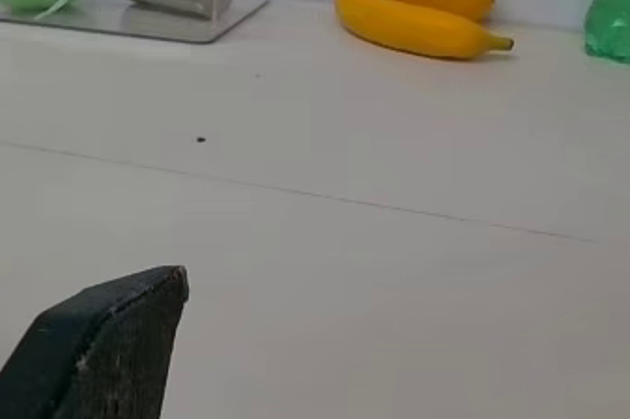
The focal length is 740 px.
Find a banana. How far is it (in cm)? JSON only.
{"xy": [397, 25], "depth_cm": 60.0}
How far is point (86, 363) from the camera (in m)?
0.071
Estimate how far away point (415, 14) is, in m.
0.599
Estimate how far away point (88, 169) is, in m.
0.386
